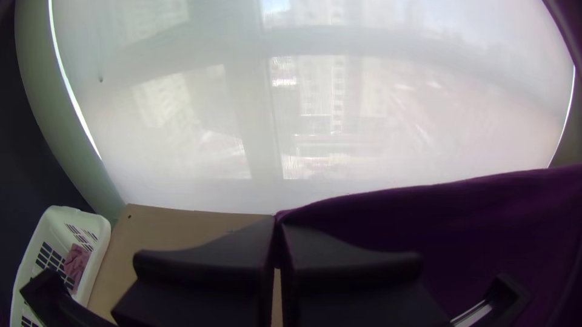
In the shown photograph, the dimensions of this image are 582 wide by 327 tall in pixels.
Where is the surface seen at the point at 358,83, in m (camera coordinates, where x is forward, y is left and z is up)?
(0.331, -0.147, 0.149)

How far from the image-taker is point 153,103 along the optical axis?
398 millimetres

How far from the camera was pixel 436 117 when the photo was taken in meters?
0.338

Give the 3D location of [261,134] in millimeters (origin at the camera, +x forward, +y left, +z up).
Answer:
(426, 30, 69)

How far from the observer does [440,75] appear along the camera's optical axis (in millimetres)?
282

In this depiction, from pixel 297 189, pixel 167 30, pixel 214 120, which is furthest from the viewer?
pixel 297 189

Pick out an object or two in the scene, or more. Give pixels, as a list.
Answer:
- shirt (473, 223)

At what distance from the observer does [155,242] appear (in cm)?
22.9

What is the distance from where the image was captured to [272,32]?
292mm

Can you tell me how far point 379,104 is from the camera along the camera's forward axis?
0.349 meters

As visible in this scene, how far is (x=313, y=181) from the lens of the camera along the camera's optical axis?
0.493 metres

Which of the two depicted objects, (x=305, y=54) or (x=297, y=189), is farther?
(x=297, y=189)

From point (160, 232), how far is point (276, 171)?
0.301m

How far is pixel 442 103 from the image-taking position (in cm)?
31.5

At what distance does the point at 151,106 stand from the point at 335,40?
15.93 inches

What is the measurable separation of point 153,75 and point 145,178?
35.4cm

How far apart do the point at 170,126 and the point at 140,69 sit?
0.153 meters

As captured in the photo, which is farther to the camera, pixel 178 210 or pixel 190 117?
pixel 190 117
